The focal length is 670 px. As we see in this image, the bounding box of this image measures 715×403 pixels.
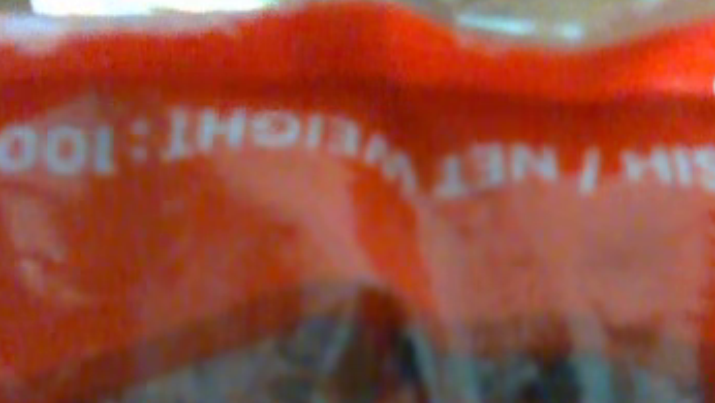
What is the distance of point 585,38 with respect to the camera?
0.191m

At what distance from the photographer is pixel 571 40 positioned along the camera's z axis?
0.631 ft

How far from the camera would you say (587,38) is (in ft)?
0.626

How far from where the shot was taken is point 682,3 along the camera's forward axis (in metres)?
0.181
